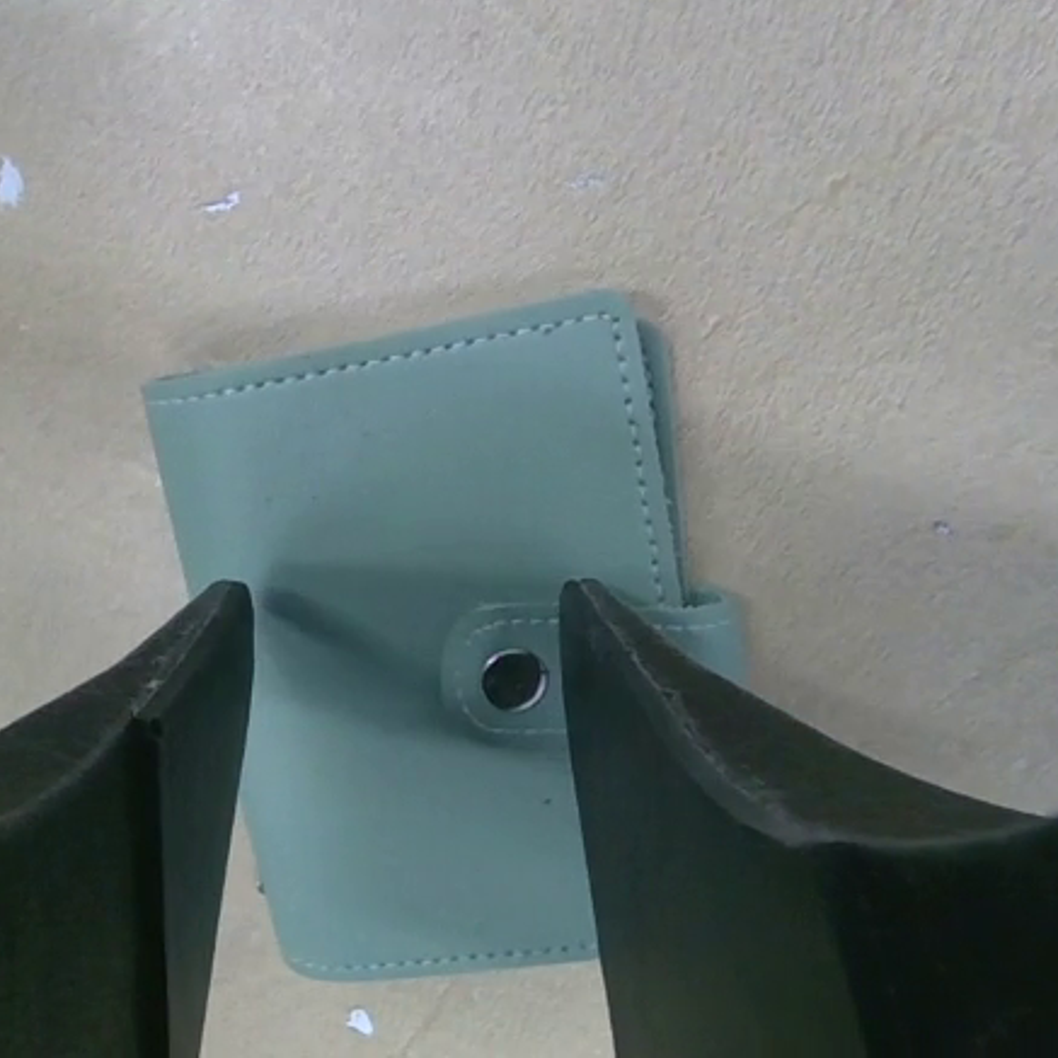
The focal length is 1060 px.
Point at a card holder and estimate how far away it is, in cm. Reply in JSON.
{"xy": [415, 475], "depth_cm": 15.7}
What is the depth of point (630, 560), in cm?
15.6
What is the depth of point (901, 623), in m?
0.157
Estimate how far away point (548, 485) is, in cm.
15.5
